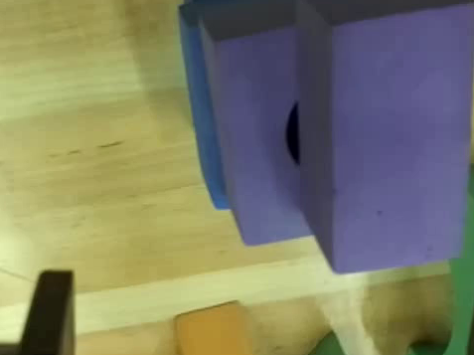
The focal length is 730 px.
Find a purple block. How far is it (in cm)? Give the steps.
Position in the image: (386, 31)
Opposite edges: (299, 121), (470, 117)
Apparent span = sqrt((470 - 299)^2 + (121 - 117)^2) = 171 px
Physical span ≈ 4.6 cm
Distance from the camera = focal length * physical span / apparent span = 730 * 4.6 / 171 = 19.6 cm
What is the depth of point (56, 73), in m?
0.329
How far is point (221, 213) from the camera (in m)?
0.370
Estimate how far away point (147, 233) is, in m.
0.373
